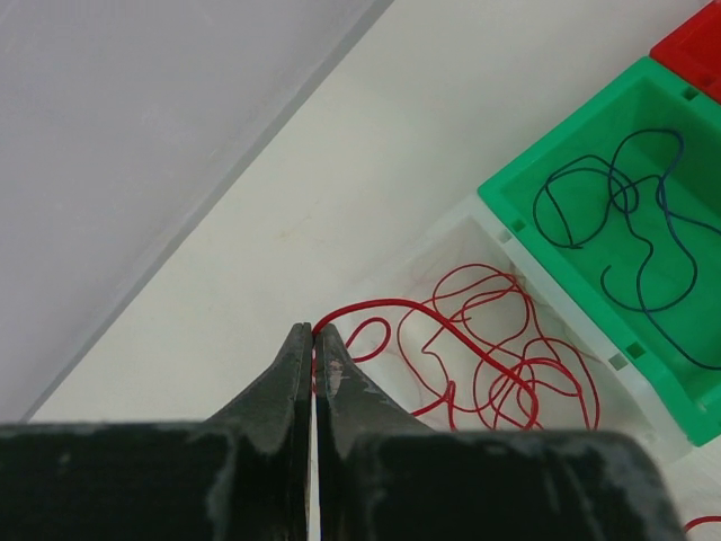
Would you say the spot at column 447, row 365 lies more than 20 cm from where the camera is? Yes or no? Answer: yes
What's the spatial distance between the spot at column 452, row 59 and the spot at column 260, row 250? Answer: 23.9 cm or so.
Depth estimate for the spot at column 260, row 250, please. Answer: 45.1 cm.
